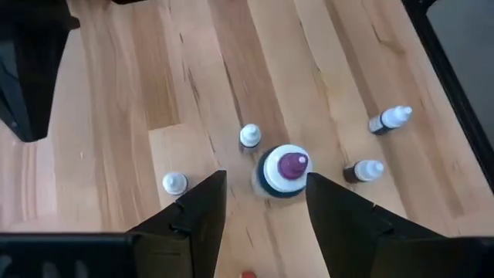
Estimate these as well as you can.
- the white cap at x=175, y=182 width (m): 0.018
